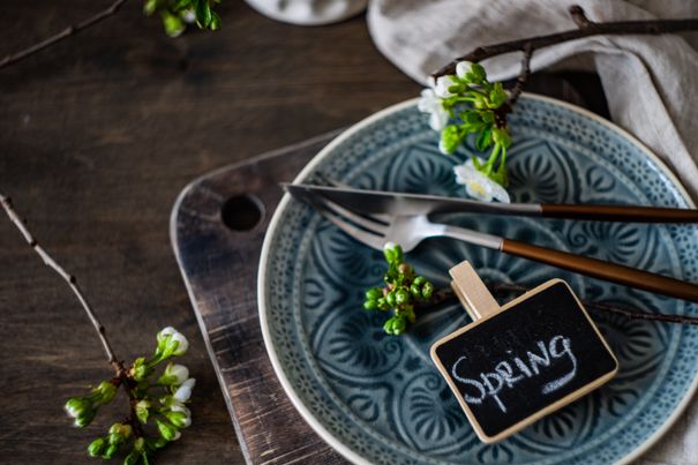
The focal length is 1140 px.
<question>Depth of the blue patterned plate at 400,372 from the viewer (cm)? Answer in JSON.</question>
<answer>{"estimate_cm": 53}</answer>
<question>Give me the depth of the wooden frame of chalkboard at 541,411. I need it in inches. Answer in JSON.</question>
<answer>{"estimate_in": 20}</answer>
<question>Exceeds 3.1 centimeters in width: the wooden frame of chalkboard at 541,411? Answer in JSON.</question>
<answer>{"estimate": true}</answer>
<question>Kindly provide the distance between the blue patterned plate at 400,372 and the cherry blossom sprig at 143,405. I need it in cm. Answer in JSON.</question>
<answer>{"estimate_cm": 12}</answer>
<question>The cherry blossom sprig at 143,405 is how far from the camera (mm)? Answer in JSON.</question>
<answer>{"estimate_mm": 523}</answer>
